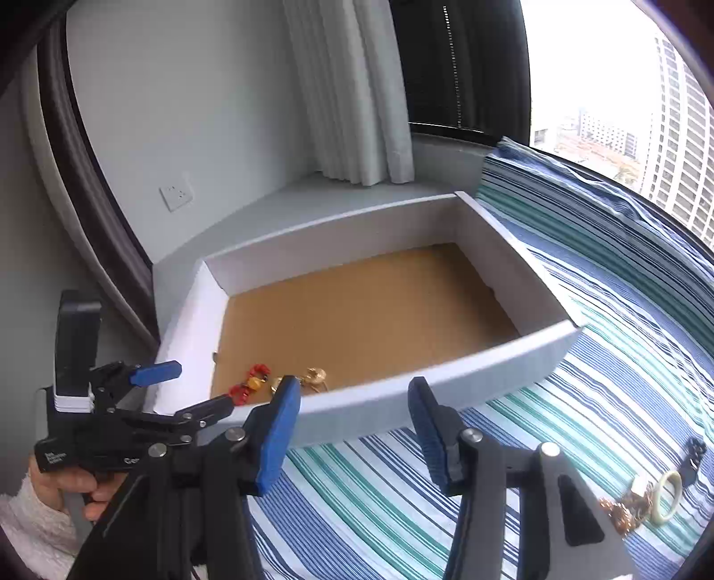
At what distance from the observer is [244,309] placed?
17.76 inches

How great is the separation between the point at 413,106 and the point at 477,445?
95.1cm

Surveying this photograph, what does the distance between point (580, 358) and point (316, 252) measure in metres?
0.450

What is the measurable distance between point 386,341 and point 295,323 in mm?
141

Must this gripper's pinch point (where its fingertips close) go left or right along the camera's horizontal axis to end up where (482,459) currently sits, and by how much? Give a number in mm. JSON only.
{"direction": "right", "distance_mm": 35}

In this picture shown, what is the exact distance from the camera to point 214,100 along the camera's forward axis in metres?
0.560

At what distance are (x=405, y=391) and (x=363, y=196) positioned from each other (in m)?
0.595

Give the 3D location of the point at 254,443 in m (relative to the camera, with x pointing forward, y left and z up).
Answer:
(0.071, 0.030, -0.041)

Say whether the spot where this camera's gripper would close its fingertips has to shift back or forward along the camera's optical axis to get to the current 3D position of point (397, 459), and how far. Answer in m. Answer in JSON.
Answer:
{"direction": "forward", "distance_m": 0.124}

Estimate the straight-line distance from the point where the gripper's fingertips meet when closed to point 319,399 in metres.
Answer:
0.096

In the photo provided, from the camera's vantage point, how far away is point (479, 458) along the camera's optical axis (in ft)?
0.204

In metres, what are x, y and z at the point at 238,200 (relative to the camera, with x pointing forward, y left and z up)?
(0.802, 0.379, 0.353)

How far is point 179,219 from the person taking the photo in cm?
70.1

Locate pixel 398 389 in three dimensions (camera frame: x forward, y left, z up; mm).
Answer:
(208, -35, -65)

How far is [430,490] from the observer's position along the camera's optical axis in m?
0.223

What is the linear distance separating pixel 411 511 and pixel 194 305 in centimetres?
39.0

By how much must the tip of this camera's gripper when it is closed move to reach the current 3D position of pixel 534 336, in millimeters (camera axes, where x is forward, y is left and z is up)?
(84, -167, 9)

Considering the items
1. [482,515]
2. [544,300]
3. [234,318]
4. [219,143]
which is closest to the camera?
[482,515]

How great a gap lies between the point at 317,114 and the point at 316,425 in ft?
2.672

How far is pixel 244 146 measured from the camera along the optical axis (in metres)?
0.709

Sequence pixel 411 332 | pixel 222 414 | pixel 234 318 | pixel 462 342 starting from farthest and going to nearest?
pixel 234 318
pixel 411 332
pixel 462 342
pixel 222 414

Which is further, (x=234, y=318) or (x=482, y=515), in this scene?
(x=234, y=318)

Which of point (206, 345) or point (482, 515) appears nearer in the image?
point (482, 515)

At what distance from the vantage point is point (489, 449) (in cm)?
6.5

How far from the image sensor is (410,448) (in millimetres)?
259

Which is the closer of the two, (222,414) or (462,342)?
(222,414)

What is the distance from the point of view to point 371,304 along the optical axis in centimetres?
40.8
